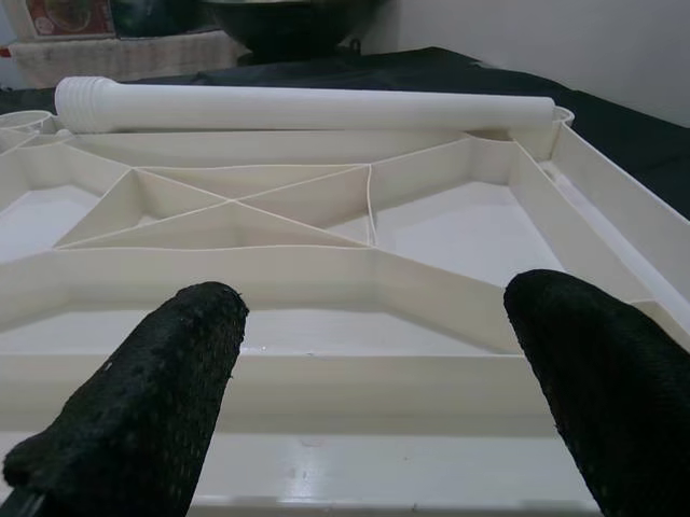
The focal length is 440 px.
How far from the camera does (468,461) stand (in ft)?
0.474

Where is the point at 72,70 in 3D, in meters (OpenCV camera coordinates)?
(-0.626, -0.441, 1.001)

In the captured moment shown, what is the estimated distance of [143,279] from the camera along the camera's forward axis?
0.224m

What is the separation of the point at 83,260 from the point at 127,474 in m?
0.197

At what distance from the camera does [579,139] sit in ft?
1.114

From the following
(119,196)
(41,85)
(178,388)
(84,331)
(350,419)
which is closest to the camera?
(178,388)

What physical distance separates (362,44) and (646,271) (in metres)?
0.936

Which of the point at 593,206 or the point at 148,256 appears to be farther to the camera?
the point at 593,206

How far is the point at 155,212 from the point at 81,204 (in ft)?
0.223

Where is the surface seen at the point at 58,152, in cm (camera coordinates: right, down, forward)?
(-21.7, -8.3, 33.1)

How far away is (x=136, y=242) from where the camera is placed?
243 millimetres

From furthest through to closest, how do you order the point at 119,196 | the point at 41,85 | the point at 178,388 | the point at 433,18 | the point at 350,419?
the point at 41,85 > the point at 433,18 > the point at 119,196 > the point at 350,419 > the point at 178,388

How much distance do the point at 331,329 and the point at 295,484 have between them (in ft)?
0.255

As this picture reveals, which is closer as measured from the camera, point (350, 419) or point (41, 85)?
point (350, 419)

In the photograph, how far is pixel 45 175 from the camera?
0.336 metres

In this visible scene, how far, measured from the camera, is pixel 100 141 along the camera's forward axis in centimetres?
34.5

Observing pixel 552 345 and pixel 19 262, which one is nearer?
pixel 552 345

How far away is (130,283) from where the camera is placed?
8.88 inches

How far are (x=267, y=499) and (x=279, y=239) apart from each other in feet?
0.465

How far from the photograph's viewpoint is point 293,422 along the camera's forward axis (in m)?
0.158

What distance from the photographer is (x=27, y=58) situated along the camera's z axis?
96.2 centimetres

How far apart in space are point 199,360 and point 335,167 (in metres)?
0.240

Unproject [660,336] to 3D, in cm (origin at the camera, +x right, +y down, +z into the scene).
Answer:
(4.9, 1.2, 6.7)
